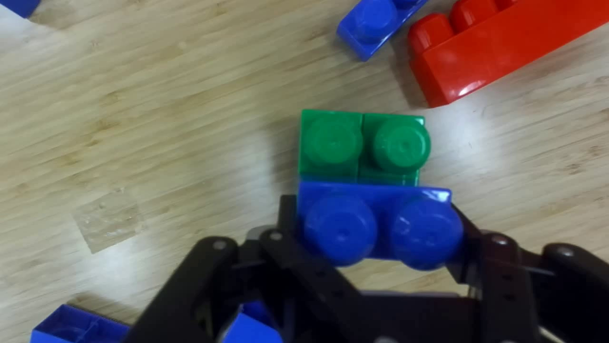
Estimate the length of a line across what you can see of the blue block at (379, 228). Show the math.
Real span ~ 3.2 cm
Endpoints: (378, 258), (381, 185)
Span in pixels = sqrt((381 - 378)**2 + (258 - 185)**2) = 73 px
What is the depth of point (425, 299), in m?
0.095
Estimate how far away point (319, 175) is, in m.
0.173
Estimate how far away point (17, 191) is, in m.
0.265
